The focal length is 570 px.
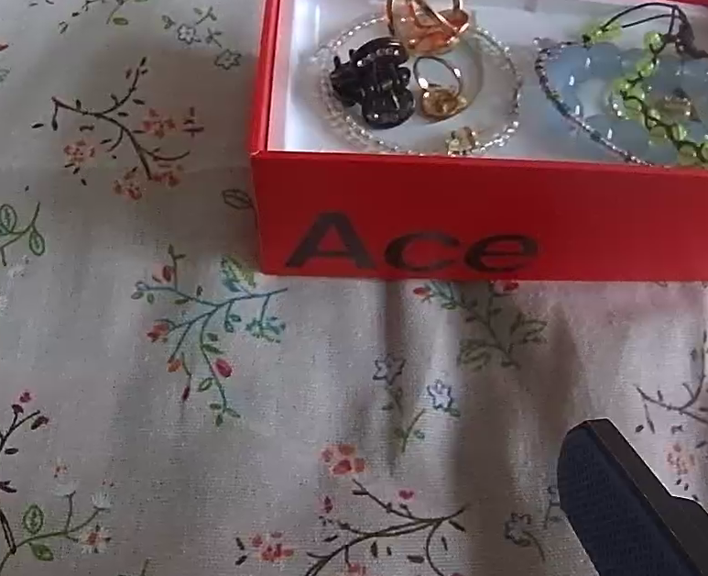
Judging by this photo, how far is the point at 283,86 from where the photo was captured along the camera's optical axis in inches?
6.99

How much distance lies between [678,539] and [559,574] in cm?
8.9

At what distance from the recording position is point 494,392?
0.189 meters

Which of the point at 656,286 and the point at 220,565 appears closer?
the point at 220,565

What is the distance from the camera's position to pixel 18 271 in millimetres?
188

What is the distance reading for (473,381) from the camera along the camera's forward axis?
19.3 cm

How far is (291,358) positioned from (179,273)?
0.042 meters

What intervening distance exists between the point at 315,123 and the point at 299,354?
0.064 meters

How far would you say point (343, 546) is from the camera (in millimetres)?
164

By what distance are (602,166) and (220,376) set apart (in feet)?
0.372

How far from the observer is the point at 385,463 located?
0.178 m

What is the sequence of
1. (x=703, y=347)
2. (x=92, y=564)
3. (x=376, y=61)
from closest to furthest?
(x=92, y=564) < (x=376, y=61) < (x=703, y=347)

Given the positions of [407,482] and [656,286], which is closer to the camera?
[407,482]

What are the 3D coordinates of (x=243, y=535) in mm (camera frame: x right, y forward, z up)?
(-27, 162, -63)

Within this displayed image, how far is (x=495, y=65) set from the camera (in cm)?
19.6

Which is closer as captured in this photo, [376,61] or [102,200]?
[376,61]

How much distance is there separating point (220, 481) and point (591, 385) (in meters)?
0.105

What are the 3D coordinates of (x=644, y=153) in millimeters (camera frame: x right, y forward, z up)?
(80, 170, 35)

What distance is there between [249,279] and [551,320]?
0.295 ft

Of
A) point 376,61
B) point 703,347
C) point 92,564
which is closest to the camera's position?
point 92,564

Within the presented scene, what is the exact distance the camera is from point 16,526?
155 millimetres

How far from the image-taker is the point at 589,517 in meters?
0.098

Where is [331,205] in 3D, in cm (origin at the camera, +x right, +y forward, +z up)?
(-0.6, 16.6, 2.0)
